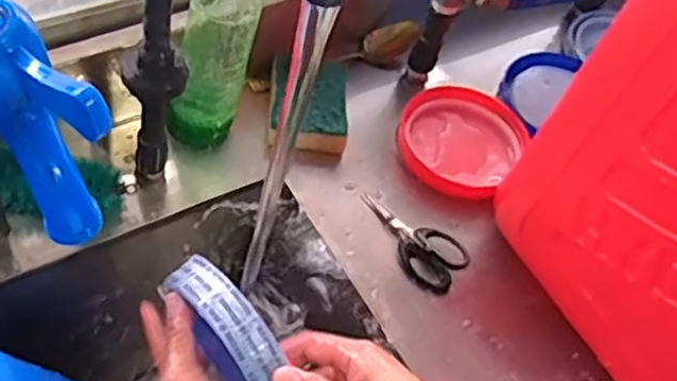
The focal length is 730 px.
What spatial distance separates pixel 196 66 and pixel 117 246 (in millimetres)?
178

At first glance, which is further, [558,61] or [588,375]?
[558,61]

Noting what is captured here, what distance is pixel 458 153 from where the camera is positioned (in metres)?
0.745

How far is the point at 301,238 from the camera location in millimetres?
548

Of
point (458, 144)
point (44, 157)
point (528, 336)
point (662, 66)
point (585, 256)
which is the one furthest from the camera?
point (458, 144)

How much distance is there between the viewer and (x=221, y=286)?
470 millimetres

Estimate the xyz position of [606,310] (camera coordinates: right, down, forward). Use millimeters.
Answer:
(191, 86, 586)

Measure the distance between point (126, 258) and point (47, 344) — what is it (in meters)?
0.116

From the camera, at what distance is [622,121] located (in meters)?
0.513

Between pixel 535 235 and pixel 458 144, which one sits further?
pixel 458 144

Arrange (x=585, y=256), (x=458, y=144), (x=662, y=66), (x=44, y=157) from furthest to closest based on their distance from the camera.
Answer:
(x=458, y=144) → (x=585, y=256) → (x=662, y=66) → (x=44, y=157)

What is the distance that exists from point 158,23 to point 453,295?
34.0 cm

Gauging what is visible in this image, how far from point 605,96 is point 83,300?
45.5 cm

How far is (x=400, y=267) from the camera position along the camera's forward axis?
656 mm

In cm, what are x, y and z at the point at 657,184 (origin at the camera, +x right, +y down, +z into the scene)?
(19.6, -0.6, 50.3)

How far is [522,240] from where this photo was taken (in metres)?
0.650

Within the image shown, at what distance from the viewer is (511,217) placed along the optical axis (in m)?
0.650

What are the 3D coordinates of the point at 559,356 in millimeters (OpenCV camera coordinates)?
(174, 133, 644)

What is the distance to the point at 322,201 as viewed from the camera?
0.684m

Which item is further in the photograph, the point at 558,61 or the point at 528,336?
the point at 558,61

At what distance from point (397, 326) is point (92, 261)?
27.0cm

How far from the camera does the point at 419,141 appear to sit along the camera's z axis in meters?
0.743

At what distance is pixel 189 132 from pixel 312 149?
0.119 m
